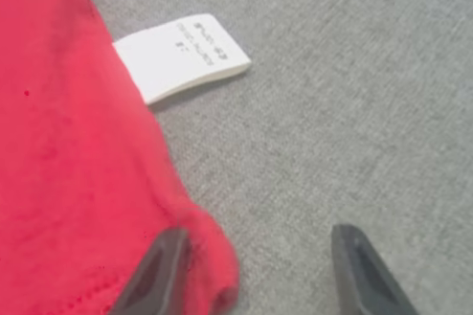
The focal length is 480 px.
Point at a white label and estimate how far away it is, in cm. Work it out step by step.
Pixel: (181, 54)
Edges: (129, 72), (230, 38)
Size in the image = √((230 - 129)² + (72 - 38)²) = 107 px
True size ≈ 3.0 cm
Distance from the camera = focal length × true size / size in the image = 480 × 3.0 / 107 = 13.5 cm
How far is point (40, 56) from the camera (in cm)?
13.1
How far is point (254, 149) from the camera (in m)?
0.118
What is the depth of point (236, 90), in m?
0.127
